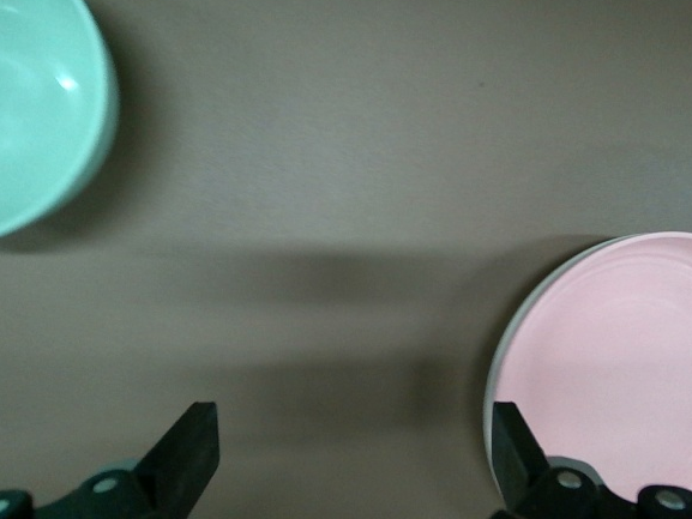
the pale green bowl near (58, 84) target offset from fingertips: 5.8 inches to the left, 5.1 inches up and 2.7 inches forward
the pink plate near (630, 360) sideways correction: 6.2 inches to the right
forward fingertip travel left to the pink plate: 4.4 inches
